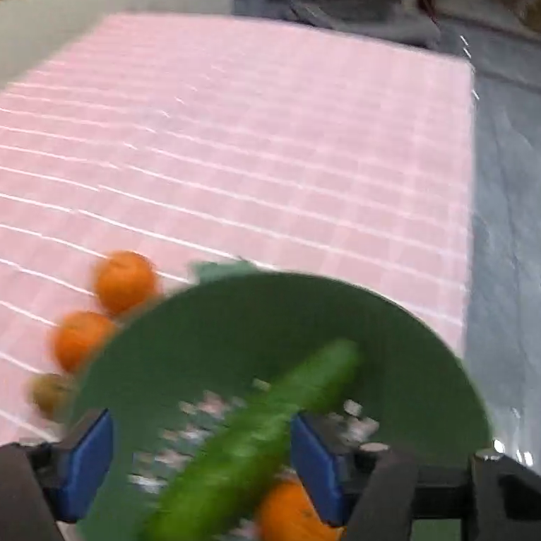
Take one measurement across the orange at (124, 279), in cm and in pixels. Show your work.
Real span ~ 4.3 cm
Endpoints: (96, 294), (152, 265)
Span in pixels = sqrt((152 - 96)**2 + (294 - 265)**2) = 63 px
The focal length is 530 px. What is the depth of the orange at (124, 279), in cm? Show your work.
Depth = focal length * real span / span in pixels = 530 * 4.3 / 63 = 36.2 cm
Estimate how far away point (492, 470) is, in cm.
8.0
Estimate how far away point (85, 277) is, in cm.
40.6
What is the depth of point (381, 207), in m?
0.460
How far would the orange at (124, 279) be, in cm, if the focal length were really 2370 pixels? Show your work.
Depth = focal length * real span / span in pixels = 2370 * 4.3 / 63 = 161.8 cm
